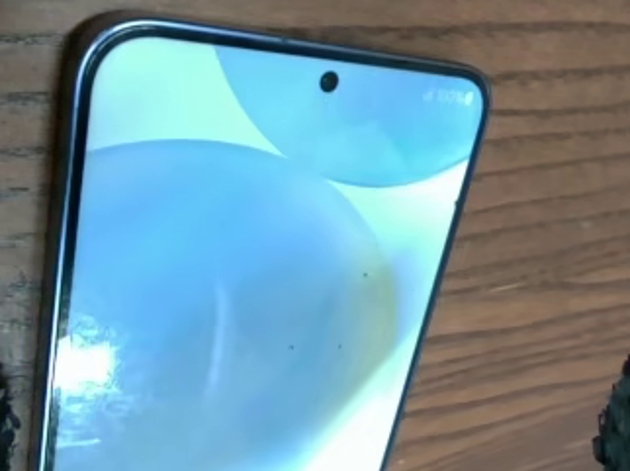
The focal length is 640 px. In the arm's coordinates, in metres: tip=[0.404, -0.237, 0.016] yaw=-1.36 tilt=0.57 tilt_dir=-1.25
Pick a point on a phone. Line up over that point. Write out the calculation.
Phone: pixel (267, 165)
Going straight down, the gripper lands at: (248, 334)
Gap right in the image ≈ 0.004 m
Gap up in the image ≈ 0.031 m
Image right, in the arm's axes = (cos(yaw), sin(yaw)) = (cos(-1.36), sin(-1.36)) = (0.209, -0.978)
Image up, in the arm's axes = (-sin(yaw), cos(yaw)) = (0.978, 0.209)
Move = gap right × image right + gap up × image up = 0.004 × (0.209, -0.978) + 0.031 × (0.978, 0.209) = (0.031, 0.003) m
Goal = tip + move = (0.404, -0.237) + (0.031, 0.003) = (0.435, -0.234) m
Length of the move = √(0.031² + 0.003²) = 0.031 m
Already lined up (within 0.02 m)? 0.031 ≥ 0.02, so no
